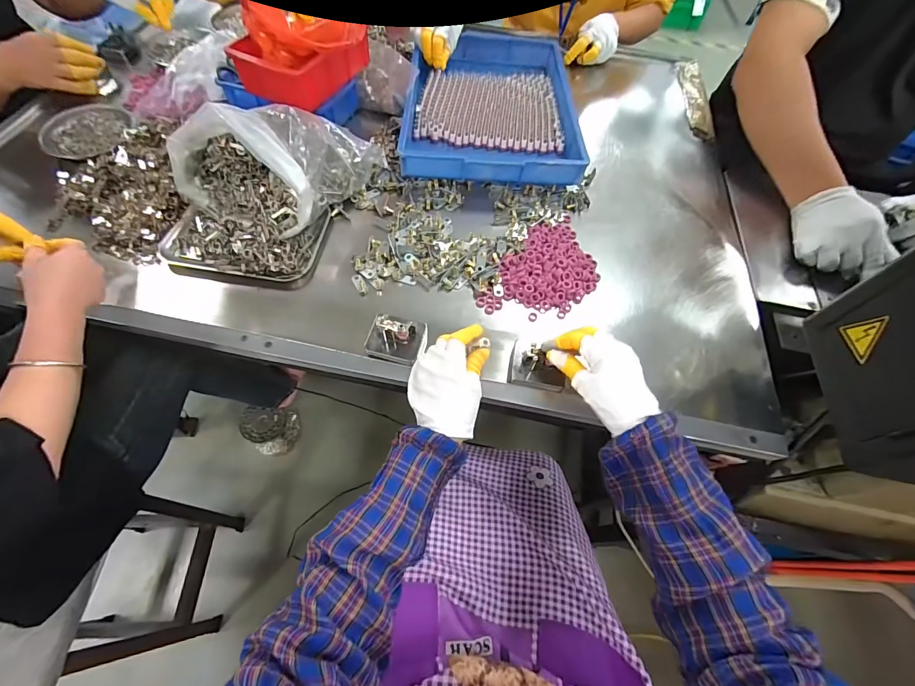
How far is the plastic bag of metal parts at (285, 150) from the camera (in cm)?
55.3
